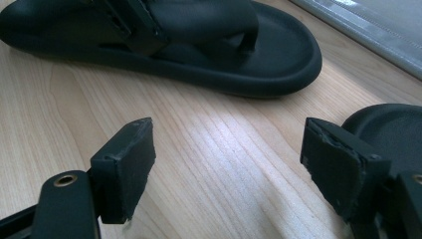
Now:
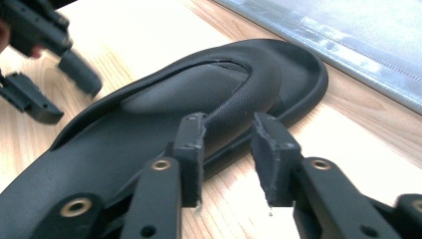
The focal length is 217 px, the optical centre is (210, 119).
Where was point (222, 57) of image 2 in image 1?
out of view
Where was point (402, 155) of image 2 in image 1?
[355, 81]
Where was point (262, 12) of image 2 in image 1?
out of view
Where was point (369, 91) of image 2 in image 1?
[336, 33]
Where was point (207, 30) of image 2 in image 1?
out of view
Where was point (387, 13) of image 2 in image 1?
out of view
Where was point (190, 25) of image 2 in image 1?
out of view
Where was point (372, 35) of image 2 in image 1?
out of view
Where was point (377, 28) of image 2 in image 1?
out of view
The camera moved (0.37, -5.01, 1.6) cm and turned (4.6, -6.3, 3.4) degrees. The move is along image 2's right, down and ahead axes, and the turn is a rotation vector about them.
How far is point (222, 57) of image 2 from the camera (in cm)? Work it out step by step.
In image 1: out of view, so can't triangulate
Estimated depth ≈ 14.3 cm
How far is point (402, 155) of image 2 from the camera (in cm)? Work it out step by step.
In image 1: (355, 81)
Lens distortion: small
Corrected for the turn = (355, 81) rotated by (-4.6, 6.3, -3.4) degrees = (388, 86)
Parallax in y = 86 - 155 = -69 px
Pixels from centre = 86 - 119 = -33 px
Depth = (focal length * move down - pixels from centre * move ahead) / parallax = (217 * (-5.01) - (-33) * 1.6) / (-69) = (-1087.17 - (-52.8)) / (-69) = -1034.37 / (-69) = 15.0 cm
